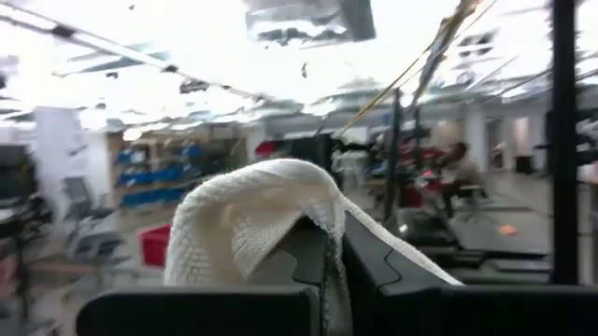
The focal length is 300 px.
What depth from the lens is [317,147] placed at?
114.7 centimetres

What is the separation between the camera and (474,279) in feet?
2.91

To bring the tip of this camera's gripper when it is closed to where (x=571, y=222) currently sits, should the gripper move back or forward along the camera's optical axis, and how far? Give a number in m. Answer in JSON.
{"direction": "forward", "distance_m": 0.451}

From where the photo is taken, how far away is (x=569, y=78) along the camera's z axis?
543 mm

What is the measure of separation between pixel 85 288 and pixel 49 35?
2.40 metres

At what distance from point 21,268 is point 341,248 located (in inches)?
131.05

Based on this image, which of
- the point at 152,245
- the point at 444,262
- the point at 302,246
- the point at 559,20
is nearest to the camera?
the point at 302,246

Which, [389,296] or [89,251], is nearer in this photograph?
[389,296]

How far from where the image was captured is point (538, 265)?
2.972ft

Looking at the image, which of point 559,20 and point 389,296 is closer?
point 389,296

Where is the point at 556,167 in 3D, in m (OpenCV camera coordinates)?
(0.480, -0.007, 0.564)

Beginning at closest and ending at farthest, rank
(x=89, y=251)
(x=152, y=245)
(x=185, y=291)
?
(x=185, y=291) < (x=152, y=245) < (x=89, y=251)

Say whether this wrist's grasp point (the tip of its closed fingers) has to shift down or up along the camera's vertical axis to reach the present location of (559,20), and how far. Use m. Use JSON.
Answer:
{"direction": "up", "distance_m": 0.293}

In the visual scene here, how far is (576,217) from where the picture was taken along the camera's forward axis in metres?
0.56

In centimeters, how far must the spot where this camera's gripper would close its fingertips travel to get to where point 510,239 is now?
126.5

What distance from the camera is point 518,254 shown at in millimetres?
974

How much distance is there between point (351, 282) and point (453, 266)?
1.04m

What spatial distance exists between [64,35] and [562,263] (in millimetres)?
3222

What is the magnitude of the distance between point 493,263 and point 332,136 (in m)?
0.67

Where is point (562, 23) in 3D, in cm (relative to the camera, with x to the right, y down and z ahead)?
(47.1, -26.6, 54.0)

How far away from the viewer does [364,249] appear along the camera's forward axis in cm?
7.4

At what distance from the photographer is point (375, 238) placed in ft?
0.27

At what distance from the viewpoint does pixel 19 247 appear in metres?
2.37

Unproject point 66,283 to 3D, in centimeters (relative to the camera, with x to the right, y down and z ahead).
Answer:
(-244.5, 117.1, 311.4)

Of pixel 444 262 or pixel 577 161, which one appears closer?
pixel 577 161

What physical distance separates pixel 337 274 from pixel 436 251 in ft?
3.20

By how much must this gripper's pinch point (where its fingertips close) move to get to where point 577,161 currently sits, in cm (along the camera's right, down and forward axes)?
(49.5, -3.6, 43.7)
